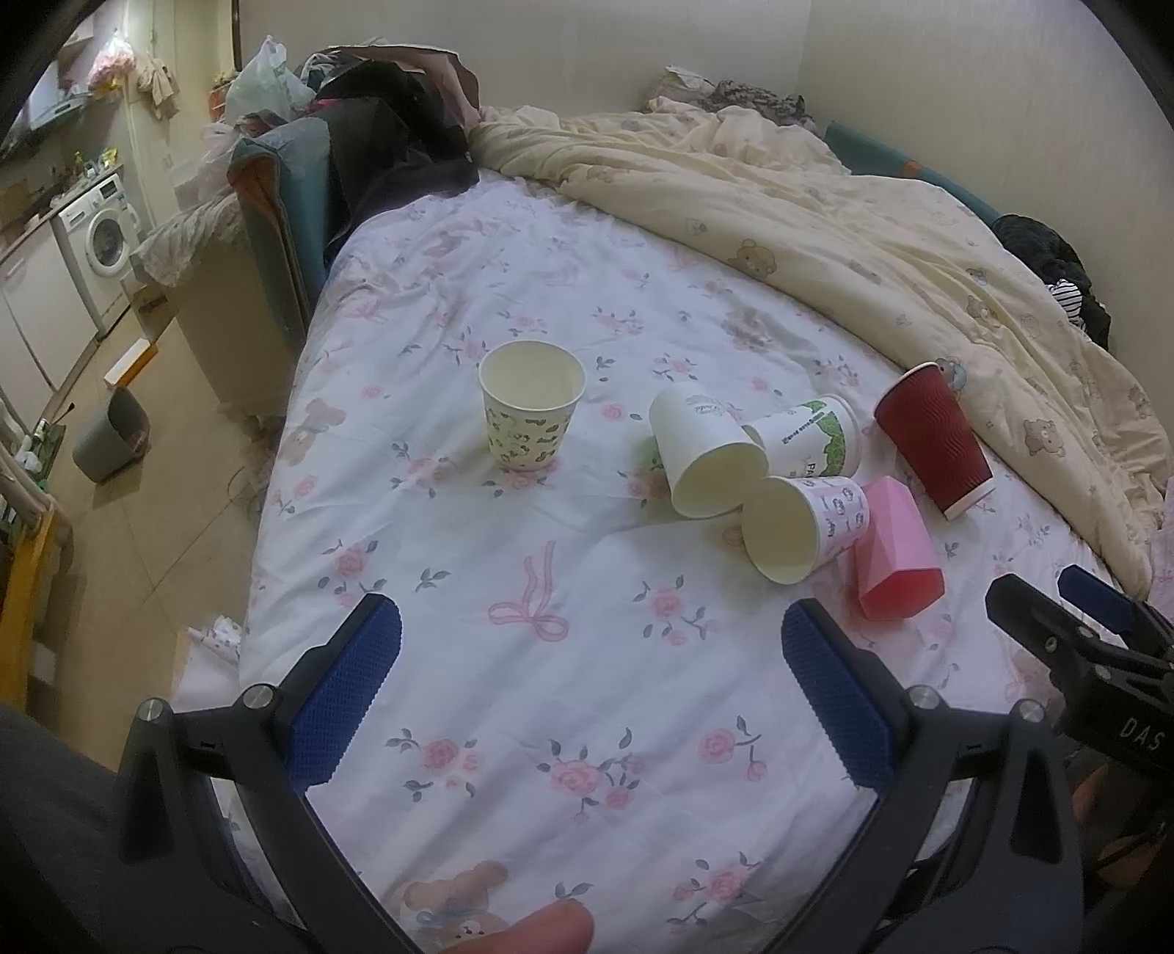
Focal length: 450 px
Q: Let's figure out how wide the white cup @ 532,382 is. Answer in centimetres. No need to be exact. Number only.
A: 6
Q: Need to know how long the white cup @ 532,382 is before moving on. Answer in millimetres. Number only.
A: 88
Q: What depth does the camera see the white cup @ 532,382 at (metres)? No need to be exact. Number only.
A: 0.28
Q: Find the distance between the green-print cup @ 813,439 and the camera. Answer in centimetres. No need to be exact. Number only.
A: 29
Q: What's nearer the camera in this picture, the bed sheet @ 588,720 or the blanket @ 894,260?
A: bed sheet
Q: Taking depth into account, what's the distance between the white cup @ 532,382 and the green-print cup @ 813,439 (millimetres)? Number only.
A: 197
